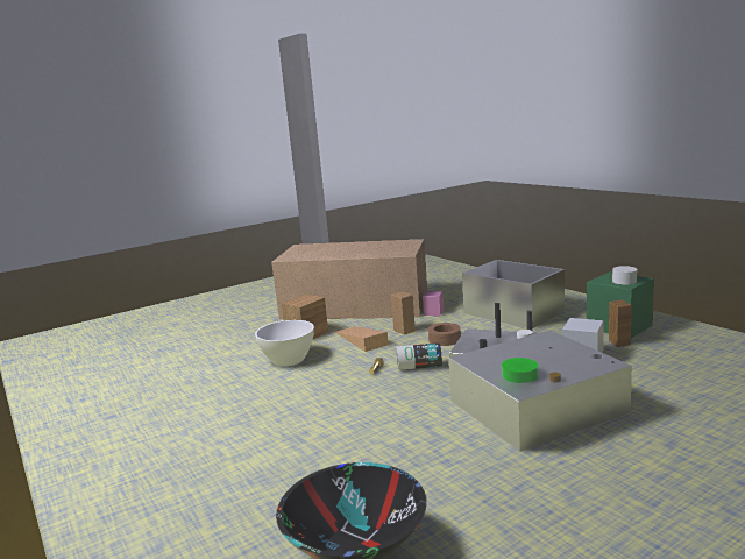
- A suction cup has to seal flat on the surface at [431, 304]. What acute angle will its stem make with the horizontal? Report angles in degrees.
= 0
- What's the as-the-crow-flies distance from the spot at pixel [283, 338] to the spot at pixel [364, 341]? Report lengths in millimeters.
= 130
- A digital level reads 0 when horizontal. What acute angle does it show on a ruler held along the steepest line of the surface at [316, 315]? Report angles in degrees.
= 90
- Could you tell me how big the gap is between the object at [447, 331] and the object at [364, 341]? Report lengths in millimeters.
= 63
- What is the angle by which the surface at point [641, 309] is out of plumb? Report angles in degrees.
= 0
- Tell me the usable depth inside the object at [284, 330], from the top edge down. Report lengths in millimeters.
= 45
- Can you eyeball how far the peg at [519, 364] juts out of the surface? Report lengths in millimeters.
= 13
